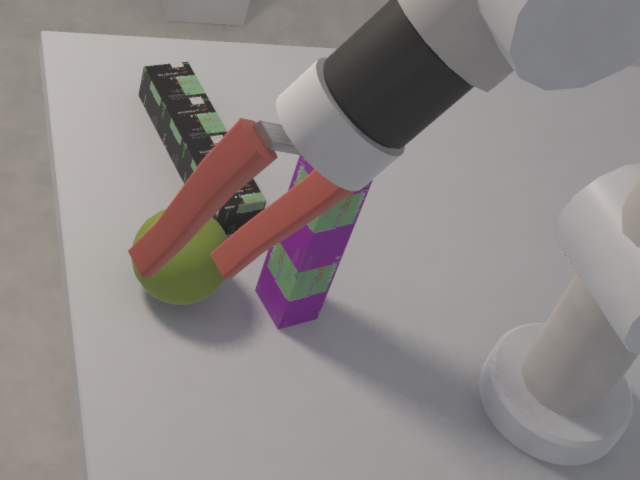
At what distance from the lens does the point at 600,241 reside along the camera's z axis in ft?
2.978

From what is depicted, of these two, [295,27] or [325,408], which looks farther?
[295,27]

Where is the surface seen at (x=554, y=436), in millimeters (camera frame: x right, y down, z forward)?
(194, 163, 1005)

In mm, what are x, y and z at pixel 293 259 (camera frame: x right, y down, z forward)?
(-22, 16, 1000)

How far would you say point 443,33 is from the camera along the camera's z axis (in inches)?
22.98

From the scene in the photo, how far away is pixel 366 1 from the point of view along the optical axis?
2571 millimetres

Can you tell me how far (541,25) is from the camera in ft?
1.814

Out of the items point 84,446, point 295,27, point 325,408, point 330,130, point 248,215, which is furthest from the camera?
point 295,27

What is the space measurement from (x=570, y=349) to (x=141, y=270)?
43.5cm

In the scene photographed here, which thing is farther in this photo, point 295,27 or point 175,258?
point 295,27

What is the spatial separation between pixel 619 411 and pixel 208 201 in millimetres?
545

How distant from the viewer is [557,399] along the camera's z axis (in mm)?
1012

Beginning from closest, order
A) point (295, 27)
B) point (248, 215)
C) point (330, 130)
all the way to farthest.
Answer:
1. point (330, 130)
2. point (248, 215)
3. point (295, 27)

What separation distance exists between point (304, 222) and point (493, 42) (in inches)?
7.23

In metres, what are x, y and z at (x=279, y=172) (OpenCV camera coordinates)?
(-0.040, -0.066, 1.186)

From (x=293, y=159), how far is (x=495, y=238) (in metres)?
0.215

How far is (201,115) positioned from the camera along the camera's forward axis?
3.786 feet

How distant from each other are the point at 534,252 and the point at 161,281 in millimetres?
399

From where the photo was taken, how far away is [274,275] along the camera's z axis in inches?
40.80

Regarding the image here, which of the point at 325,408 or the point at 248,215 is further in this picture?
the point at 248,215

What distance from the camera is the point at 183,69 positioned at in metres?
1.192

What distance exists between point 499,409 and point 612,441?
0.098 metres

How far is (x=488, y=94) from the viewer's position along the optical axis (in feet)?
4.450
